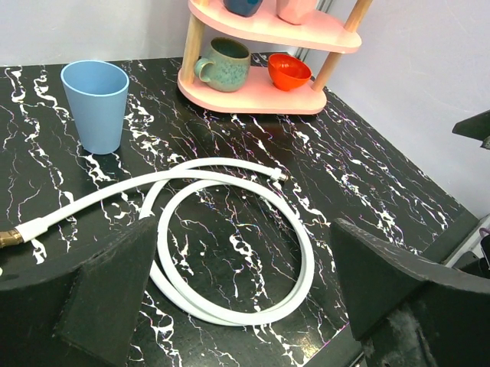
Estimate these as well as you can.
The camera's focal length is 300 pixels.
In the gripper's forward direction, the gap from the tips to the brass-tipped fitting at (11, 237) measures 3.8 in.
For the fingers to line up with the brass-tipped fitting at (11, 237), the hand should shift 10.9 in left.
